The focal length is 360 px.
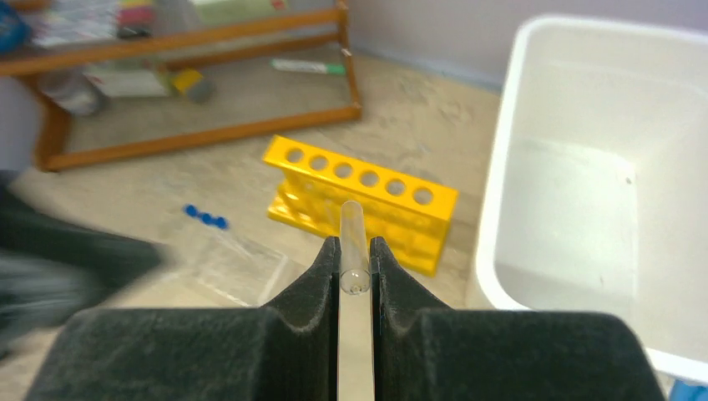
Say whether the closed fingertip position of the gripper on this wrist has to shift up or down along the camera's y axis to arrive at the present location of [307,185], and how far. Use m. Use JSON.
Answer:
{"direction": "up", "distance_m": 0.039}

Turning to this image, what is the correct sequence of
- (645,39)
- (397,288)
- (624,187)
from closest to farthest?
1. (397,288)
2. (645,39)
3. (624,187)

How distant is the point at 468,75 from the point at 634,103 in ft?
0.795

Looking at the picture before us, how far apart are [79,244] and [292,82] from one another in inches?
18.55

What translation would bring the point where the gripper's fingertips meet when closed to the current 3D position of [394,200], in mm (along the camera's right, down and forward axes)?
(38, -22, 245)

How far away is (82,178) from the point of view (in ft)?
1.802

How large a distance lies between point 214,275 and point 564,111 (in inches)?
19.81

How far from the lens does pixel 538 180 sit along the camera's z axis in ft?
1.610

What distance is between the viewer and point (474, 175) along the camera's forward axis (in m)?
0.504

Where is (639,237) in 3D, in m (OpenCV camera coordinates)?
(0.345, 0.040, 0.440)

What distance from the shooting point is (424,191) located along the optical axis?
0.406 meters

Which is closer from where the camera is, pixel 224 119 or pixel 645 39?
pixel 645 39

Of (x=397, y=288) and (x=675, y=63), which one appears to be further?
(x=675, y=63)

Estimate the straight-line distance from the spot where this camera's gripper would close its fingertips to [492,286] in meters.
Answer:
0.156

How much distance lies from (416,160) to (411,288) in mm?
445

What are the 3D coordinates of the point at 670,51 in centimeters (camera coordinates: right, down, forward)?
(31.8, -15.8, 36.5)

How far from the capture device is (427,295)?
8.7 centimetres

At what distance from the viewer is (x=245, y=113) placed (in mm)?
579

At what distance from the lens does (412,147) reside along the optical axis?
1.745 feet

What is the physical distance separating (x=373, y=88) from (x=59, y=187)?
1.673ft

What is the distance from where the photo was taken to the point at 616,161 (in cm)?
49.1

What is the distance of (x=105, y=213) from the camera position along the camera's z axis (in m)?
0.519

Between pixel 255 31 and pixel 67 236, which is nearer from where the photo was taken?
pixel 67 236

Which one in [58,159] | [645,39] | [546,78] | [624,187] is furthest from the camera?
[58,159]

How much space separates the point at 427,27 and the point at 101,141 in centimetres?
54.7

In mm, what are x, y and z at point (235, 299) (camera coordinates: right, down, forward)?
(-158, 118, 452)

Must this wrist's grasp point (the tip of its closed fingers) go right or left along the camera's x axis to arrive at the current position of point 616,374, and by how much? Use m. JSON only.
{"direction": "right", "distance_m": 0.024}
